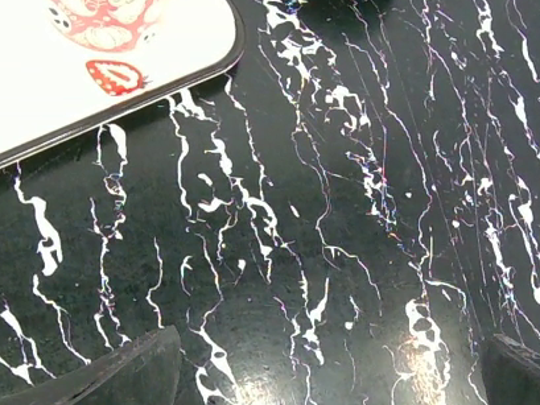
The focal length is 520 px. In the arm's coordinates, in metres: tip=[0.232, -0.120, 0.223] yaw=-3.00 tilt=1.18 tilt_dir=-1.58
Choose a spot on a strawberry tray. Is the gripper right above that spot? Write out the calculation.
Strawberry tray: at (8, 89)
Spot straight below the gripper: (222, 392)
Offset right in the picture ≈ -0.156 m
Offset up in the picture ≈ 0.188 m
Picture right, in the arm's axes = (cos(yaw), sin(yaw)) = (cos(-3.00), sin(-3.00)) = (-0.990, -0.141)
Picture up, in the arm's axes = (-sin(yaw), cos(yaw)) = (0.141, -0.990)
Move = offset right * picture right + offset up * picture up = -0.156 * (-0.990, -0.141) + 0.188 * (0.141, -0.990) = (0.181, -0.164) m
New position = tip + move = (0.232, -0.120) + (0.181, -0.164) = (0.413, -0.284) m
Distance to move = sqrt(0.181^2 + (-0.164)^2) = 0.244 m
Lined up (within 0.02 m)? 0.244 >= 0.02, so no
